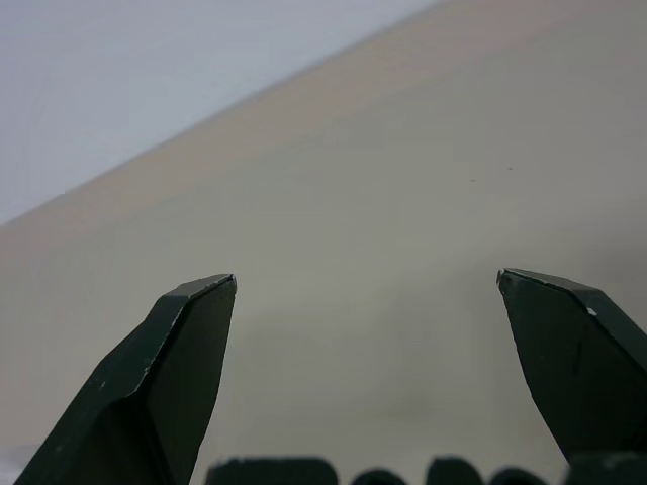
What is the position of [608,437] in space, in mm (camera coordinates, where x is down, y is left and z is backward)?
(33, -48, -66)

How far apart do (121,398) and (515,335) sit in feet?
0.281

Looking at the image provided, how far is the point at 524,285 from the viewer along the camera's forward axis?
3.61 inches

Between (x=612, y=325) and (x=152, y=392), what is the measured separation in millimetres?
76

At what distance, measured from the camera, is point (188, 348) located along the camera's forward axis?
7.1 centimetres

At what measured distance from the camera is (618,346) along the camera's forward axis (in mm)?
64

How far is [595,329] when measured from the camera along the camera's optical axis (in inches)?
2.69

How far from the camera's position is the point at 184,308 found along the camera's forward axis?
73mm

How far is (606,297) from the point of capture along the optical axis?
2.92 inches

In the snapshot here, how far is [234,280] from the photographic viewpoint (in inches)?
4.03

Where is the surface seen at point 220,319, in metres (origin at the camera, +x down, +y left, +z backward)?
(0.018, 0.022, -0.091)

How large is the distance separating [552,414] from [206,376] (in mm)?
70

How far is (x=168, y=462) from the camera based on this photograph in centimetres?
6.4

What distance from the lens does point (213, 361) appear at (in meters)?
0.083

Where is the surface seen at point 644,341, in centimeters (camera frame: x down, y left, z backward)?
(1.6, -5.4, -6.5)
